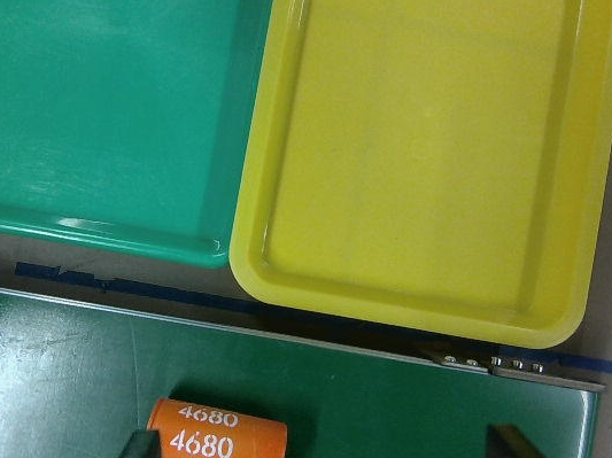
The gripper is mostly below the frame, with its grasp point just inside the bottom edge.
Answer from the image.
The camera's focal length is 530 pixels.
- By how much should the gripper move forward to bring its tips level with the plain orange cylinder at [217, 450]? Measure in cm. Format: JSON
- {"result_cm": 14.5}
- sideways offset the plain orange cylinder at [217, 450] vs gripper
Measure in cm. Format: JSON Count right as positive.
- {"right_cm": -4.9}
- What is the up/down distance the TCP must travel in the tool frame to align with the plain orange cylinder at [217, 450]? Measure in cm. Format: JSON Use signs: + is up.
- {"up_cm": -7.8}
